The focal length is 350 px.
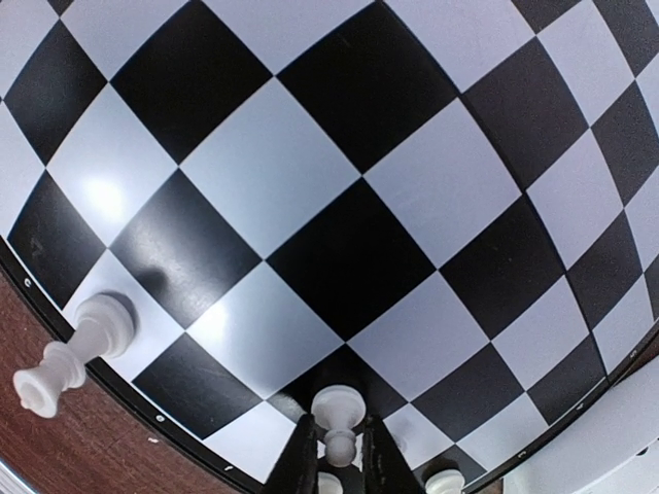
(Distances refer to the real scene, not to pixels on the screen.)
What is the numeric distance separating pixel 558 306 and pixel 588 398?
0.059 m

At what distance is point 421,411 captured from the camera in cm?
10.2

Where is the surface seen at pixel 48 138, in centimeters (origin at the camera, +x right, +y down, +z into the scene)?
(-8.1, -3.0, 7.3)

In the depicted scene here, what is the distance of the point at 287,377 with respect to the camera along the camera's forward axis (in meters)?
0.095

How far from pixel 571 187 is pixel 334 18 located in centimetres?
8.0

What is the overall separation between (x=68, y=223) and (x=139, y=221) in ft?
0.082

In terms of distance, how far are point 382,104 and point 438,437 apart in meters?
0.108

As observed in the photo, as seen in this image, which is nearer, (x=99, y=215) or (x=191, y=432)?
(x=99, y=215)

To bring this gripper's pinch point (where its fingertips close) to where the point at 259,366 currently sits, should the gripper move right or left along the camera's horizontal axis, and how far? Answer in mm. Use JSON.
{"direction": "left", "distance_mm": 23}

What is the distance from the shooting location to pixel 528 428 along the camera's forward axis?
4.35 inches

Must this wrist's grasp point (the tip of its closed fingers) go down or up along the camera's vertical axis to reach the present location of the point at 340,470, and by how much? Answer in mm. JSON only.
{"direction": "down", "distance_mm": 26}

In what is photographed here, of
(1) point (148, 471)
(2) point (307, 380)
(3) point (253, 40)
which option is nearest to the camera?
(3) point (253, 40)

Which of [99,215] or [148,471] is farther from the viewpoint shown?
[148,471]

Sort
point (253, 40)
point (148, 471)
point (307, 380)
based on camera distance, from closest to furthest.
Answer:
point (253, 40) < point (307, 380) < point (148, 471)

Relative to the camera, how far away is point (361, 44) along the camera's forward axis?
74 millimetres

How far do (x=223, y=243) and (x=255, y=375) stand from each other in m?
0.039

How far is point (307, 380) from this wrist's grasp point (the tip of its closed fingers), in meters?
0.018

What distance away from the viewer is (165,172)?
7.8 centimetres

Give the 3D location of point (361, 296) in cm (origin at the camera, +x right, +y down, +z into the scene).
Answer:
(0.7, 1.4, 9.0)

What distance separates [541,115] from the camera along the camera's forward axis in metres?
0.080

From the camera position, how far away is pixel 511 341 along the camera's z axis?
0.320 ft

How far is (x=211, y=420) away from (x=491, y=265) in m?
0.098

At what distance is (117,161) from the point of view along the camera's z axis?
0.251 feet

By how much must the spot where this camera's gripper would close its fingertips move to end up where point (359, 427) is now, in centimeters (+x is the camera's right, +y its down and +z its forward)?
(0.6, 0.4, 0.9)

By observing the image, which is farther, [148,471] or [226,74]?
[148,471]

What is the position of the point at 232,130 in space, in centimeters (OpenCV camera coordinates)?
(-2.4, -2.7, 7.7)

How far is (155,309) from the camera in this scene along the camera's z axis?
8.7 cm
